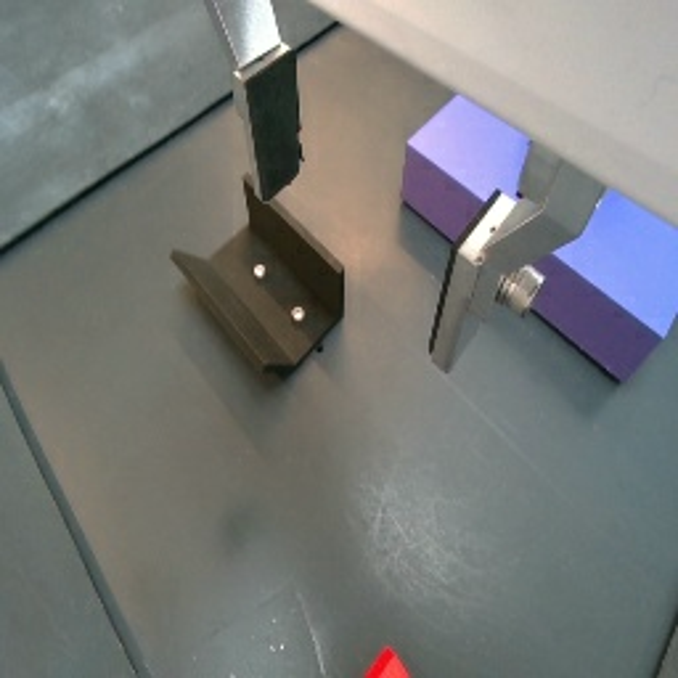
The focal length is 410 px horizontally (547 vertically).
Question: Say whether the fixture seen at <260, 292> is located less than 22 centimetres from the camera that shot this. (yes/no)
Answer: No

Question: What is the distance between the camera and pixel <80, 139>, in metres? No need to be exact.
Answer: About 0.41 metres

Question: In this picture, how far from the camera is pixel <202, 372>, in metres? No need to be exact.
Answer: About 0.34 metres

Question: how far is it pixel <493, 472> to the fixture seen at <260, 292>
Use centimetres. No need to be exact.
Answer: About 22 centimetres

